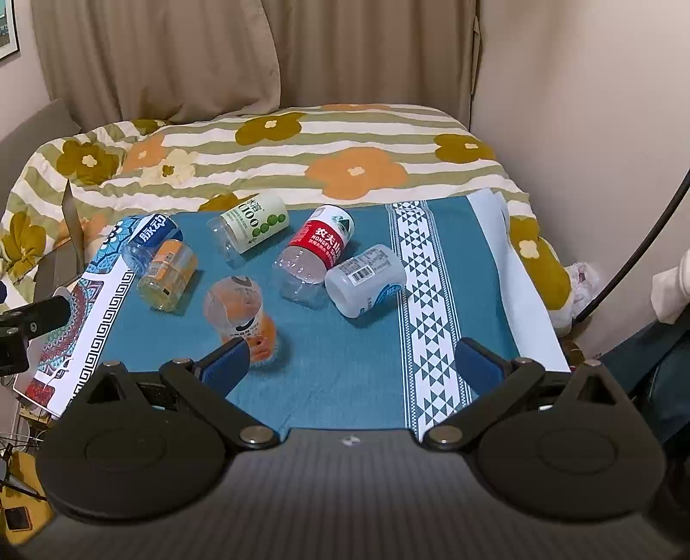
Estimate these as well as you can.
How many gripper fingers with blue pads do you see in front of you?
There are two gripper fingers with blue pads.
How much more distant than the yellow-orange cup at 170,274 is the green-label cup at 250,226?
I'd say 5.5cm.
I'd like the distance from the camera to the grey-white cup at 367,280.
33.0cm from the camera.
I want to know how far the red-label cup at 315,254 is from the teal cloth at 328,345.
About 10.1cm apart.
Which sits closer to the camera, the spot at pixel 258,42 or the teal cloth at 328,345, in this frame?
The teal cloth at 328,345 is nearer the lens.
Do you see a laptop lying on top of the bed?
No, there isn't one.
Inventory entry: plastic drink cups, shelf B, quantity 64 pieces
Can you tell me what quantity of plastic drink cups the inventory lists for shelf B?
The inventory lists 64 pieces.
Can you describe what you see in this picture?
Several clear plastic containers with labels sit on a patterned cloth in front of a bed, with closed curtains behind it and a black gripper in the foreground.
